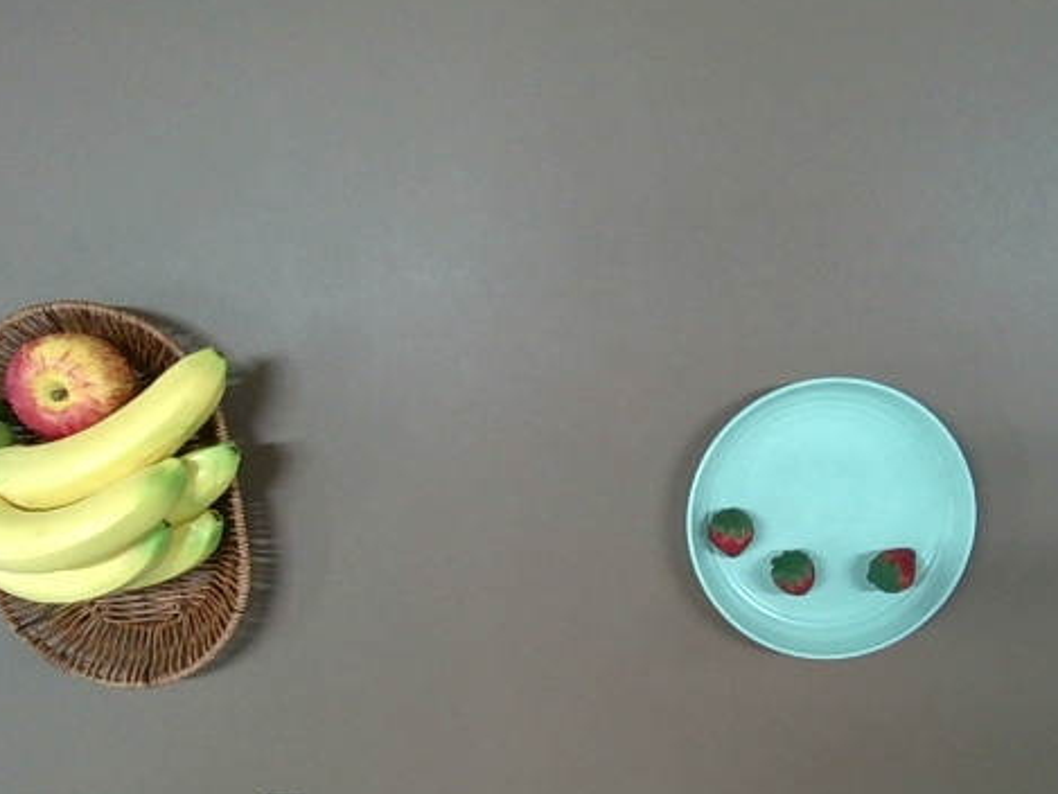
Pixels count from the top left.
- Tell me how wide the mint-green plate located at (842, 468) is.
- around 19.9 cm
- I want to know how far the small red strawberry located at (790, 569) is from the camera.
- around 61.1 cm
